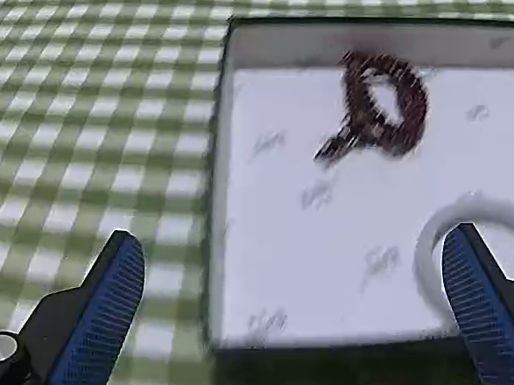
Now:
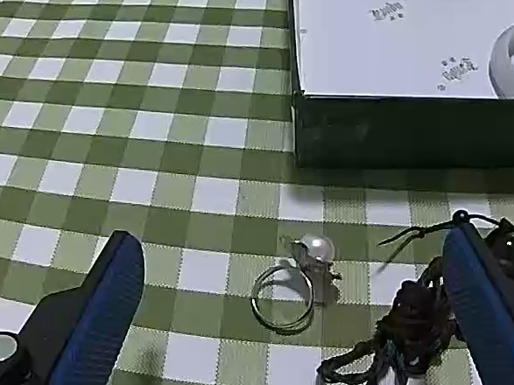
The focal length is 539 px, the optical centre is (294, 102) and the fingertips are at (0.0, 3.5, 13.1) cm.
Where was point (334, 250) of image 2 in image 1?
out of view
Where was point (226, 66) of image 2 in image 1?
[155, 263]
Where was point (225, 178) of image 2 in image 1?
out of view
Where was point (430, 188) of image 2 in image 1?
out of view
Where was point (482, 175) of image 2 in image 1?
[396, 374]
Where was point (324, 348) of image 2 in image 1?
out of view
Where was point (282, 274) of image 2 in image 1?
out of view
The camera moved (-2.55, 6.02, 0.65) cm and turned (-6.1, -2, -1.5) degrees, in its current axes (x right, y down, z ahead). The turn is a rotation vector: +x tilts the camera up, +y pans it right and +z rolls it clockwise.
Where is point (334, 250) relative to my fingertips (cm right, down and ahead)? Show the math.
Match in image 1: out of view, so can't triangulate
Estimated depth ~ 15.0 cm
Right of the camera = (x - centre x) * depth / focal length = (334 - 294) * 15.0 / 539 = 1.1 cm
Down from the camera = (y - centre y) * depth / focal length = (250 - 102) * 15.0 / 539 = 4.1 cm
From the fingertips = (right, down, depth) - fingertips = (1.1, 4.1, 15.0) - (0.0, 3.5, 13.1) = (1.1, 0.6, 1.9) cm
Between the fingers? no
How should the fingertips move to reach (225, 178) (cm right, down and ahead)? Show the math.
Match in image 1: out of view, so can't triangulate
Estimated depth ~ 18.1 cm
Right of the camera = (x - centre x) * depth / focal length = (225 - 294) * 18.1 / 539 = -2.3 cm
Down from the camera = (y - centre y) * depth / focal length = (178 - 102) * 18.1 / 539 = 2.6 cm
From the fingertips = (right, down, depth) - fingertips = (-2.3, 2.6, 18.1) - (0.0, 3.5, 13.1) = (-2.3, -0.9, 5.0) cm
Between the fingers? no
